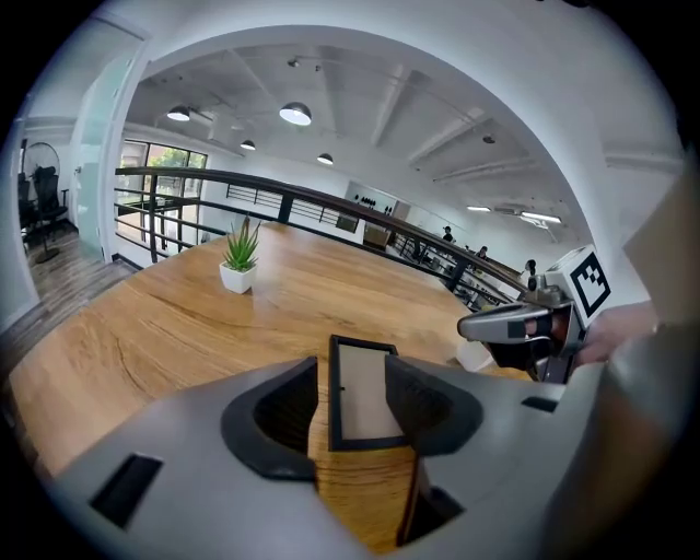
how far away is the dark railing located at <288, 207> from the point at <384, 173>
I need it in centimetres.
519.1
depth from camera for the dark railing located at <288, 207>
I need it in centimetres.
90.9
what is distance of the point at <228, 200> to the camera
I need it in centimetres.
486.4
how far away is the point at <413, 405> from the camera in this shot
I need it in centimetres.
6.2
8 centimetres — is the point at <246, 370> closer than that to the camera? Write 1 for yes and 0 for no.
0
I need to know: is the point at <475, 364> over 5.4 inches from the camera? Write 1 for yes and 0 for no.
1
